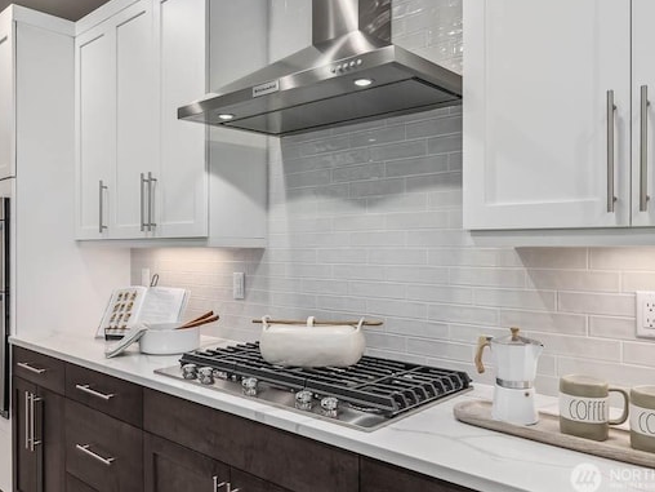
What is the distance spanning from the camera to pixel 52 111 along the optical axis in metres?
2.93

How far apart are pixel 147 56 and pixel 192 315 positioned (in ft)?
4.12

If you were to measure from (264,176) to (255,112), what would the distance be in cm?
51

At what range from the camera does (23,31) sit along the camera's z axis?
2.81 m

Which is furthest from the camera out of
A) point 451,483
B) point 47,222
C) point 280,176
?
point 47,222

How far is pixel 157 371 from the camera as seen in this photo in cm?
200

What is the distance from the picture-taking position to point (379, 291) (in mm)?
2121

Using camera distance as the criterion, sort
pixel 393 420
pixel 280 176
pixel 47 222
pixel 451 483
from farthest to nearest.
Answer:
pixel 47 222 → pixel 280 176 → pixel 393 420 → pixel 451 483

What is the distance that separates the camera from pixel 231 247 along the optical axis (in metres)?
2.39

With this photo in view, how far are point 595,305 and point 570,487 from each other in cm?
69

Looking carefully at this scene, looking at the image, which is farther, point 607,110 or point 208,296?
point 208,296

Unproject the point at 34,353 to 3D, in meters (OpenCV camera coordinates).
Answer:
(-1.35, 0.49, 2.61)

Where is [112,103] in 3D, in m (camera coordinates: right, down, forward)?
(-1.03, -0.68, 2.71)

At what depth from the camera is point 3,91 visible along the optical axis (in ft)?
9.42

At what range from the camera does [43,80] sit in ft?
9.48

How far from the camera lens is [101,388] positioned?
7.13 ft

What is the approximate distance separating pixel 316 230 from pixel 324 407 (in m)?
0.96

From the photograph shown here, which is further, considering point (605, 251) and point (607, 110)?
point (605, 251)

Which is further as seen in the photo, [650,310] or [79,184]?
[79,184]

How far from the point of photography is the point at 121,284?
3256 mm

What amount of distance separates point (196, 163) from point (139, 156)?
1.36 ft

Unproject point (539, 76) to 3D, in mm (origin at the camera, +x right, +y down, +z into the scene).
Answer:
(503, -401, 1361)

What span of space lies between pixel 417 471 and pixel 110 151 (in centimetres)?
215
